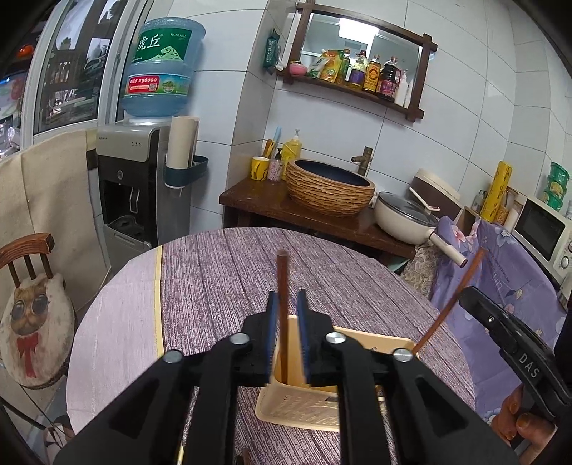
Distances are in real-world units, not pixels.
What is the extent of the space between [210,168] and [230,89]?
0.326 meters

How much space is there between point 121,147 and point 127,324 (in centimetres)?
57.2

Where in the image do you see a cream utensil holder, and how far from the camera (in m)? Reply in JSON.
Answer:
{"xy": [304, 411], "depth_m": 0.164}

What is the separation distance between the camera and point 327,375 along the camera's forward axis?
64 mm

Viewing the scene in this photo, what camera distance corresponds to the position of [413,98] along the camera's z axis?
79.8 centimetres

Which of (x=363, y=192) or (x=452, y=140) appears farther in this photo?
(x=452, y=140)

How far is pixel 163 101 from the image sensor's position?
53.1 cm

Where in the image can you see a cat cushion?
(32, 308)

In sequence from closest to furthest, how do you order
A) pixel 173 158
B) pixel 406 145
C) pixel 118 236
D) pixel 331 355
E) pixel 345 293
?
pixel 331 355
pixel 345 293
pixel 173 158
pixel 118 236
pixel 406 145

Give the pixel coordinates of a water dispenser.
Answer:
[139,186]

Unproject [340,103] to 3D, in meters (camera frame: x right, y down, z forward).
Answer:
(0.271, -0.693, 0.936)

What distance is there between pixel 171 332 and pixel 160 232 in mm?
558

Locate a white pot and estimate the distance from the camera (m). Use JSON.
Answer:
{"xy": [400, 217], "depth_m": 0.708}

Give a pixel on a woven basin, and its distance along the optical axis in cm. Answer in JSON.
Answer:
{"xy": [329, 186], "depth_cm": 73.2}

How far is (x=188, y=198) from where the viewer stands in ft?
2.830

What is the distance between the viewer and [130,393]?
0.042 meters

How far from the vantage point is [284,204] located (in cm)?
82.3

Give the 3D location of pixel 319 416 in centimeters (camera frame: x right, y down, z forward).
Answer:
(3.4, 18.6, 17.4)

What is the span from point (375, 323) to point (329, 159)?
906 millimetres

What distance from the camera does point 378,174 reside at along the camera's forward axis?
1067mm

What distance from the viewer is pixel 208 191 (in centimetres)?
85.7

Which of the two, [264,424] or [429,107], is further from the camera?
[429,107]

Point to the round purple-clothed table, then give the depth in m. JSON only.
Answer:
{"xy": [215, 272], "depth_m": 0.429}
